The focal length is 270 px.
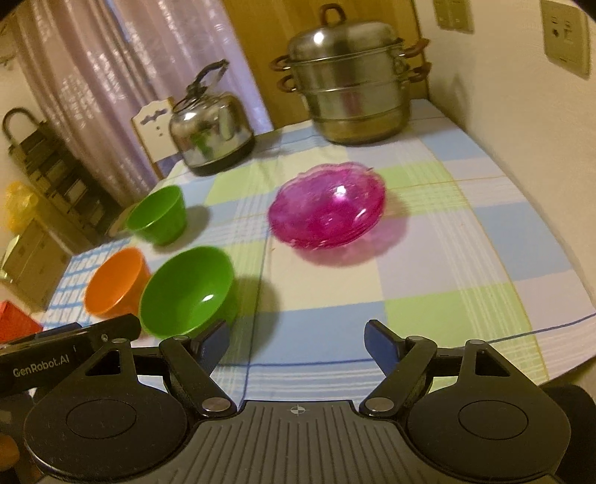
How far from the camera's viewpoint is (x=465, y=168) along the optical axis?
44.0cm

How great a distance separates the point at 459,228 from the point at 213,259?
14.16 inches

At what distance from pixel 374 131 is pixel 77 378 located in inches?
24.72

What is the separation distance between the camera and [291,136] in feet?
2.399

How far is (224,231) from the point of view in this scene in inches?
20.77

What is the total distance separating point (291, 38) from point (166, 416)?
69.2 cm

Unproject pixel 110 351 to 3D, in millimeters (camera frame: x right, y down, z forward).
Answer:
(-61, 31, 72)

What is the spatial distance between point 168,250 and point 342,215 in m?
0.360

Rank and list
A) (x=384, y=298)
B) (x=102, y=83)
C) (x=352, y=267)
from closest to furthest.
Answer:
1. (x=384, y=298)
2. (x=352, y=267)
3. (x=102, y=83)

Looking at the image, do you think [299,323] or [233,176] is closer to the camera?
[299,323]

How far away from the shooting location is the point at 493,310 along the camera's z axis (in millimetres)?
265

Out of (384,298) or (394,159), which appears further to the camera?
(394,159)

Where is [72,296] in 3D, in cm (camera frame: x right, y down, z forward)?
(-116.3, 20.3, 108.2)

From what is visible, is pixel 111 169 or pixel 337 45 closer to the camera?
pixel 337 45

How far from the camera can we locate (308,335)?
1.076 ft

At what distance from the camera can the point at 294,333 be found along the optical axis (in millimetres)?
336

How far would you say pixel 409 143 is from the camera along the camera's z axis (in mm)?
545

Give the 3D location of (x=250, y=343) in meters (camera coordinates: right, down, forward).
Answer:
(-0.060, 0.111, 0.344)

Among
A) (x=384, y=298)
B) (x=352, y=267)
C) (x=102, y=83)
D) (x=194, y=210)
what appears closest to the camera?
(x=384, y=298)

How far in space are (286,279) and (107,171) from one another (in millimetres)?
2256

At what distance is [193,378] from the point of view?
0.221 feet

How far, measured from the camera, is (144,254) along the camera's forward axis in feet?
1.847

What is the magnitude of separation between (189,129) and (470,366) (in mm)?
746
